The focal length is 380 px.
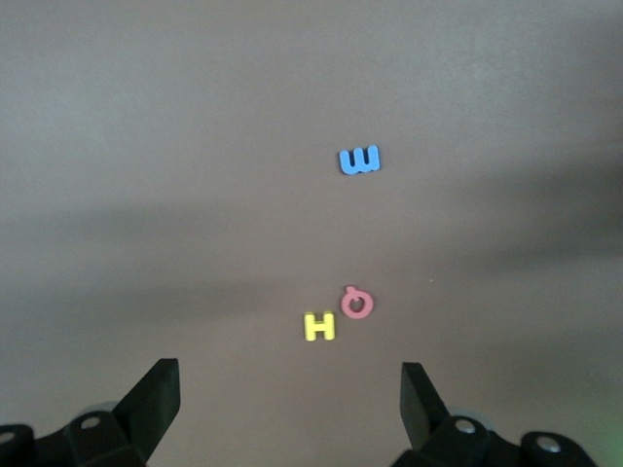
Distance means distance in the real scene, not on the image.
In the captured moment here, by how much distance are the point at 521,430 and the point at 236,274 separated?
1.273ft

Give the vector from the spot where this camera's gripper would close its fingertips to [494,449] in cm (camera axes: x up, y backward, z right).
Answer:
(0.5, 6.4, 5.9)

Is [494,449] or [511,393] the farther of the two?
[511,393]

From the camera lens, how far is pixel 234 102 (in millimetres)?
354

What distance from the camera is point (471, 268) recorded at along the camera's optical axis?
0.399 metres

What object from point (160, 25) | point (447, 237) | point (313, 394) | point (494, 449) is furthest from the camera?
point (313, 394)

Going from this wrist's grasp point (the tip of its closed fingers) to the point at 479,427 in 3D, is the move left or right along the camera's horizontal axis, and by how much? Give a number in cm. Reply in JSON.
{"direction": "right", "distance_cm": 5.6}

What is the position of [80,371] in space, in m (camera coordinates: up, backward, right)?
(-0.153, -0.426, -0.267)

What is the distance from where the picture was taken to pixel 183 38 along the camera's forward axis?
33.9cm

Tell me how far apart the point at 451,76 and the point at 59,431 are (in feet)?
1.234

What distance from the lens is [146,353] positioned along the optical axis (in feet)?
1.380

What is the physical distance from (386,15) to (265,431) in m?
0.462

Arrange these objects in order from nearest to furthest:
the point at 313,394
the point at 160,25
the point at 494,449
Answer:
the point at 494,449 → the point at 160,25 → the point at 313,394

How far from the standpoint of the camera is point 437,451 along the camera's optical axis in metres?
0.091

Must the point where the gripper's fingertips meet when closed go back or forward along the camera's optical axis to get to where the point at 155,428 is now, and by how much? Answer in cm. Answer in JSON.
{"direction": "back", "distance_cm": 3.5}

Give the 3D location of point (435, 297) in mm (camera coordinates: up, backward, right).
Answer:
(-65, -406, 131)

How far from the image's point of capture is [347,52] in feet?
1.127

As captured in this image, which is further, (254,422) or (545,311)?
(254,422)

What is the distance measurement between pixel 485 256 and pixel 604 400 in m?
0.241

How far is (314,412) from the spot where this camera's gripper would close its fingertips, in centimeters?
31.2

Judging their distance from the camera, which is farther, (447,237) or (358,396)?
(358,396)

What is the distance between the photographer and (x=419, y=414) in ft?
0.407

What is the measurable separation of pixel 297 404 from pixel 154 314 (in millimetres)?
192

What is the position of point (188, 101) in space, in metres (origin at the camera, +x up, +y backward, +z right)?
(0.128, -0.353, -0.119)

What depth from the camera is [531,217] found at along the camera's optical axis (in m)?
0.385

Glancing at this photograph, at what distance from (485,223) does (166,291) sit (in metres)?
0.341

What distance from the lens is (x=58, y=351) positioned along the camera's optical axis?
1.377ft
